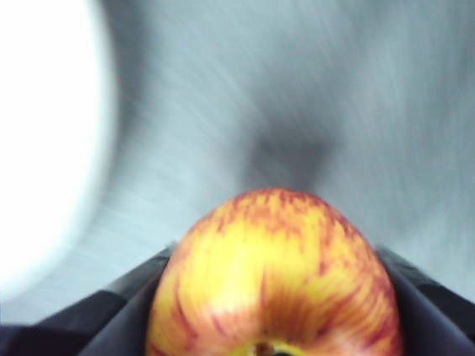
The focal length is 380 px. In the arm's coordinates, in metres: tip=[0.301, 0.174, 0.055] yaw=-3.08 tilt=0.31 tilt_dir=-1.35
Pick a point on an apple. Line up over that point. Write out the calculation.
Apple: at (273, 298)
Going straight down, the gripper lands at: (275, 255)
Offset right in the picture ≈ 0.001 m
Offset up in the picture ≈ 0.005 m, after correcting for the viewing angle (in raw pixels, the point is below the landing spot)
Picture right, in the arm's axes = (cos(yaw), sin(yaw)) = (cos(-3.08), sin(-3.08)) = (-0.998, -0.062)
Picture up, in the arm's axes = (-sin(yaw), cos(yaw)) = (0.062, -0.998)
Move = offset right × picture right + offset up × picture up = 0.001 × (-0.998, -0.062) + 0.005 × (0.062, -0.998) = (-0.001, -0.005) m
Target = tip + move = (0.301, 0.174) + (-0.001, -0.005) = (0.300, 0.169) m
Distance to move = √((-0.001)² + (-0.005)²) = 0.005 m
Lined up to begin with (within 0.02 m)? 0.005 < 0.02, so yes
